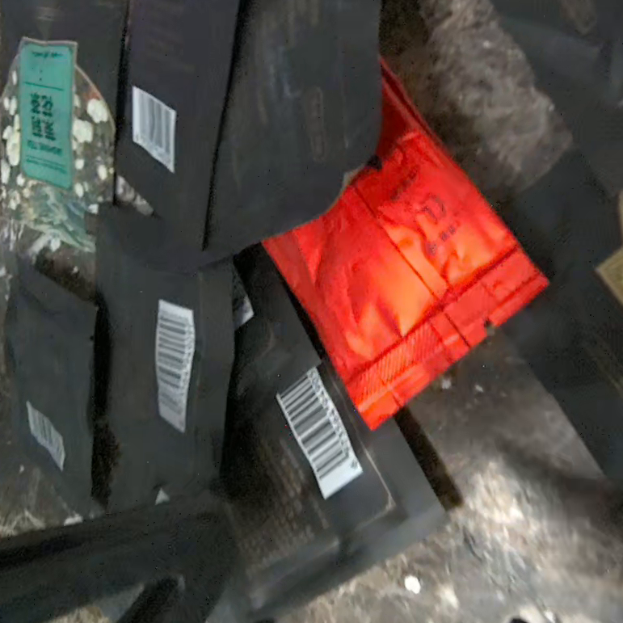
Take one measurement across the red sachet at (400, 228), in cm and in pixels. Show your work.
Real size ≈ 4.9 cm
Opposite edges: (301, 303), (468, 179)
Size in pixels = √((468 − 301)² + (303 − 179)²) = 208 px
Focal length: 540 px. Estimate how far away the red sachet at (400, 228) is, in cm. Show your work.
Distance = focal length × real size ÷ size in pixels = 540 × 4.9 ÷ 208 = 12.7 cm
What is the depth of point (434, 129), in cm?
12.6
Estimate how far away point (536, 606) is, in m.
0.127
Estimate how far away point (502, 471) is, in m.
0.128
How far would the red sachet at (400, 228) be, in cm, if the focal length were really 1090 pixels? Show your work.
Distance = focal length × real size ÷ size in pixels = 1090 × 4.9 ÷ 208 = 25.7 cm
